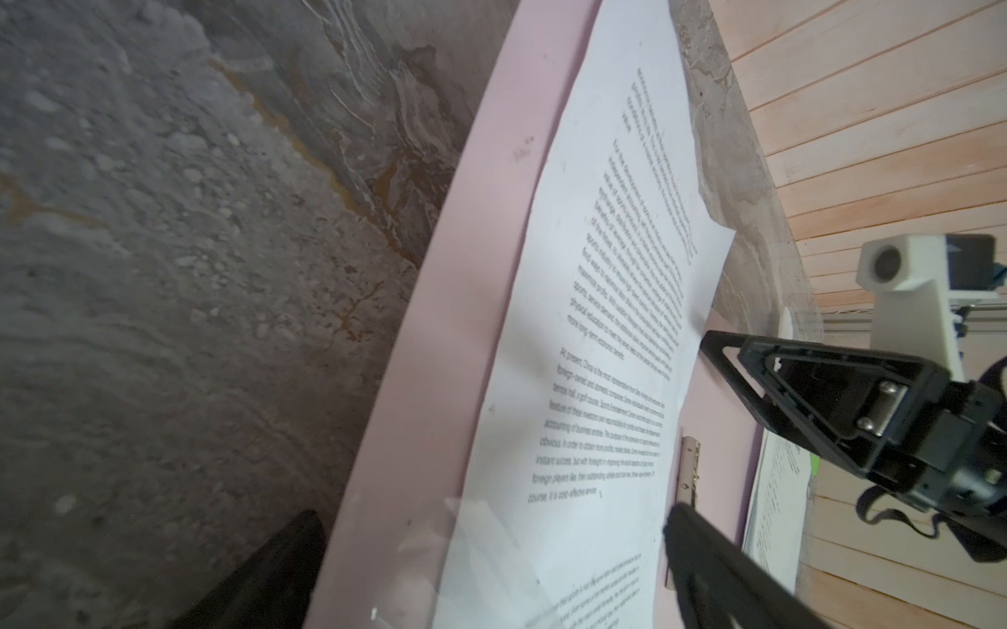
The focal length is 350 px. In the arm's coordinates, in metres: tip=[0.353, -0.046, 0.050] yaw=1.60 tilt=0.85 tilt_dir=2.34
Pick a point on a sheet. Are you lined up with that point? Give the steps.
Sheet: at (554, 551)
Spot straight below the gripper: (417, 486)
Error right in the image: about 0.050 m
Error up in the image: about -0.030 m
Image right, in the arm's axes = (cos(yaw), sin(yaw)) = (cos(1.60), sin(1.60)) = (-0.029, 1.000)
Image up, in the arm's axes = (-sin(yaw), cos(yaw)) = (-1.000, -0.029)
Move = error right * image right + error up * image up = 0.050 * (-0.029, 1.000) + (-0.030) * (-1.000, -0.029) = (0.029, 0.051) m
New position = tip + move = (0.353, -0.046) + (0.029, 0.051) = (0.382, 0.005) m
Distance to move = sqrt(0.029^2 + 0.051^2) = 0.059 m
Lined up (within 0.02 m)? 0.059 >= 0.02, so no
